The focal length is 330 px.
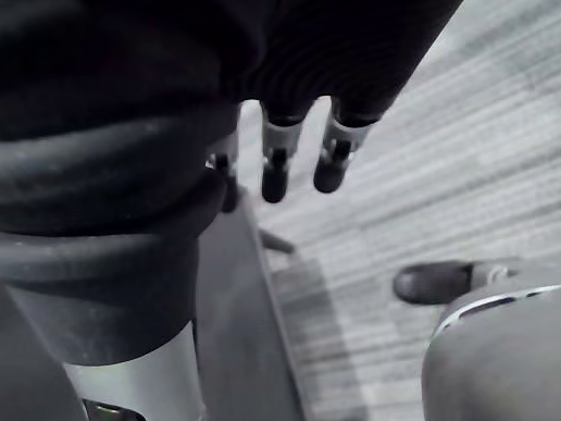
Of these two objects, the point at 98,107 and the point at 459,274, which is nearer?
the point at 98,107

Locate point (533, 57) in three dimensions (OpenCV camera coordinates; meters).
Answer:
(0.392, -0.237, 0.571)

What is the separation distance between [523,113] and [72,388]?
678 millimetres

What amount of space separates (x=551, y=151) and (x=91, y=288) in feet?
2.162

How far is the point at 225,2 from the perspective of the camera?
0.044 metres

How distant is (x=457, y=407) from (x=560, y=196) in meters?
0.512

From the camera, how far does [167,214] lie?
0.056 meters

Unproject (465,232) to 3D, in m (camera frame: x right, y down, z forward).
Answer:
(0.298, 0.037, 0.568)

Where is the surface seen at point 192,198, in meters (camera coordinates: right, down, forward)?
(-0.016, -0.002, 0.060)

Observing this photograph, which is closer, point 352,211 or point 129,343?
point 129,343

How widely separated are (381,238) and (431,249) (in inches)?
3.23

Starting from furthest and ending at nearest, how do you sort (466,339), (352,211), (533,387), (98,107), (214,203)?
(352,211) → (466,339) → (533,387) → (214,203) → (98,107)

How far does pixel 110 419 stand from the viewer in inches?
2.49

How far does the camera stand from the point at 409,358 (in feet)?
1.883

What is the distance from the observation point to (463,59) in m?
0.616

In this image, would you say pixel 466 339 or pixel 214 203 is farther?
pixel 466 339

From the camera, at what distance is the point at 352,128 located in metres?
0.143

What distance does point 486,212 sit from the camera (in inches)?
22.05

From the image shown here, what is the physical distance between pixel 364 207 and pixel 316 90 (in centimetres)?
58.0

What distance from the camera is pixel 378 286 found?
2.012ft

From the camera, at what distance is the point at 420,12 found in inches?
2.58

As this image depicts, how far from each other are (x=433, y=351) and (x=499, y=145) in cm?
48.9

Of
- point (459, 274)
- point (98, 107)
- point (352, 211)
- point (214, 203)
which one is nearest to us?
point (98, 107)
